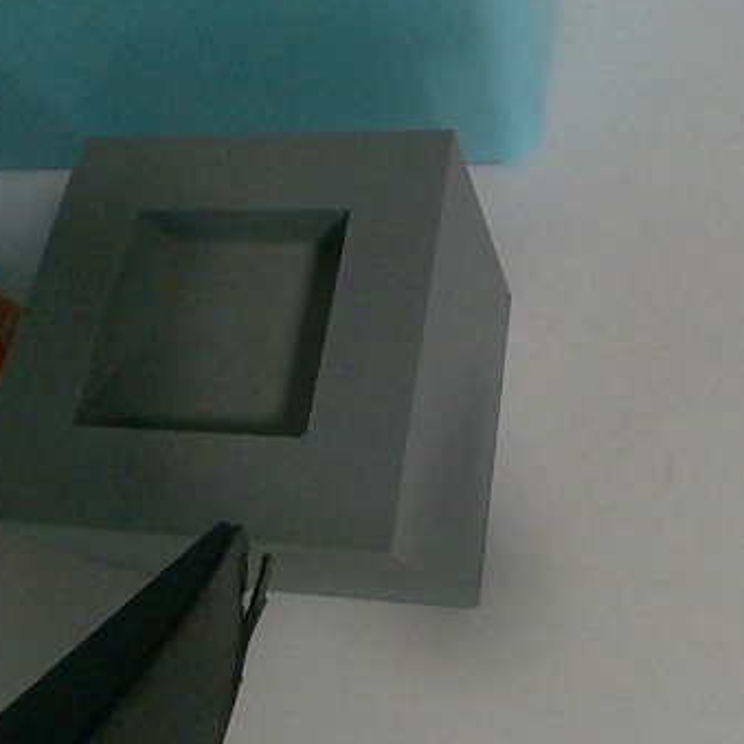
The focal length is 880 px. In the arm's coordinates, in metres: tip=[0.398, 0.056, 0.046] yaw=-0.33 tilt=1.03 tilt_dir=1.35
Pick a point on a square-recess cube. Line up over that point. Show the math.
Square-recess cube: at (262, 334)
Spot straight below the gripper: (613, 676)
Offset right in the picture ≈ -0.068 m
Offset up in the picture ≈ 0.058 m
Picture right, in the arm's axes = (cos(yaw), sin(yaw)) = (cos(-0.33), sin(-0.33)) = (0.946, -0.324)
Picture up, in the arm's axes = (-sin(yaw), cos(yaw)) = (0.324, 0.946)
Move = offset right × picture right + offset up × picture up = -0.068 × (0.946, -0.324) + 0.058 × (0.324, 0.946) = (-0.046, 0.077) m
Goal = tip + move = (0.398, 0.056) + (-0.046, 0.077) = (0.352, 0.133) m
Distance to move = √((-0.046)² + 0.077²) = 0.090 m
Lined up already (within 0.02 m)? 0.090 ≥ 0.02, so no
